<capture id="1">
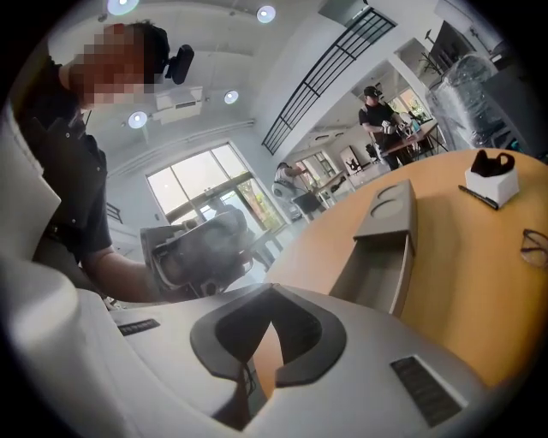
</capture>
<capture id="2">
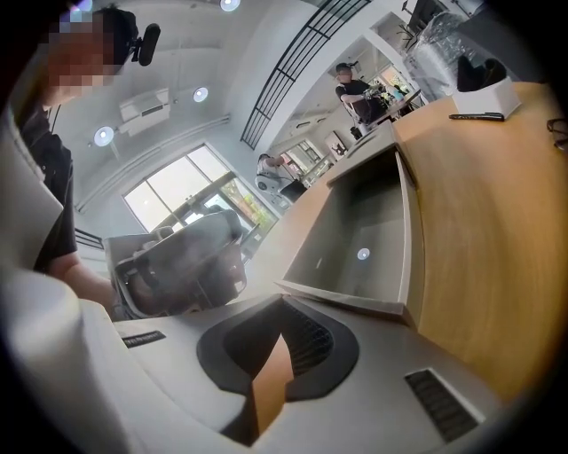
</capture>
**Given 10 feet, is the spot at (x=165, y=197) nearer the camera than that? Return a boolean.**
False

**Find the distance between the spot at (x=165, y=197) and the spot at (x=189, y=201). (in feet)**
3.1

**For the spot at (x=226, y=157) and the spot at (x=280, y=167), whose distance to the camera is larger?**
spot at (x=226, y=157)

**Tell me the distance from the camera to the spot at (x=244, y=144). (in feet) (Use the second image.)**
19.1

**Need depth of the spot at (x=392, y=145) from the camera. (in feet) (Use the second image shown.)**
0.4

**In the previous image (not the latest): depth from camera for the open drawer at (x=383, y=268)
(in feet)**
0.8

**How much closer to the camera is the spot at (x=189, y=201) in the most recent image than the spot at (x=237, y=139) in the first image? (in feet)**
4.7

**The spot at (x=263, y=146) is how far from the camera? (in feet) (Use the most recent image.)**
17.9

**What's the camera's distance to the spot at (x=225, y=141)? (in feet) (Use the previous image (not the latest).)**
18.4

